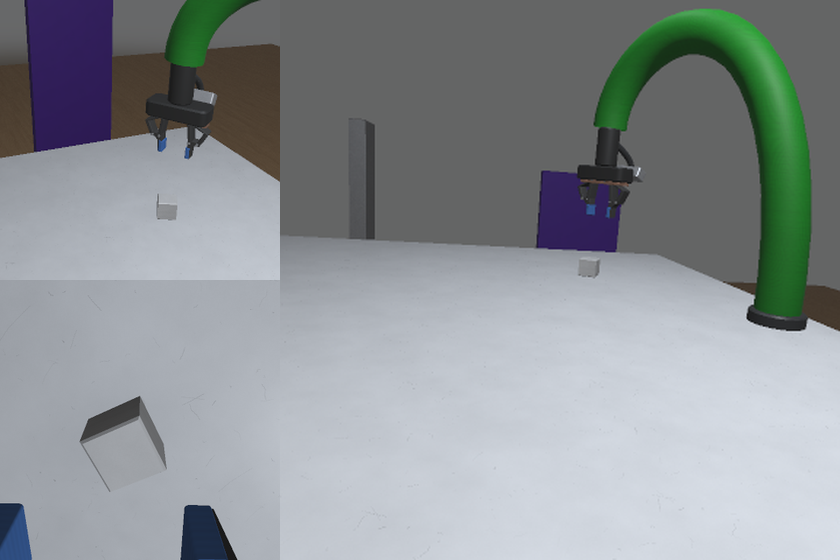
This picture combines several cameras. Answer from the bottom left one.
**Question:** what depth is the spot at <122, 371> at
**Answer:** It's roughly 0.218 m from the lens.

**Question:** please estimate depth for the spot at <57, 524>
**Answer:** 0.264 m or so.

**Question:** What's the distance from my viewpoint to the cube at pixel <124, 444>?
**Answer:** Depth: 0.195 m.

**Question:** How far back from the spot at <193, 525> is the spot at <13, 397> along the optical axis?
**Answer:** Depth difference is 0.134 m.

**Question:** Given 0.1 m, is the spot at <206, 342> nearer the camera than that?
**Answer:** Nope

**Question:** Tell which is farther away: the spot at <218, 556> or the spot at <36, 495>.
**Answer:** The spot at <36, 495> is farther.

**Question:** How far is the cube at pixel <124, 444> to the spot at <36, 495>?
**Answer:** Approximately 0.101 m.

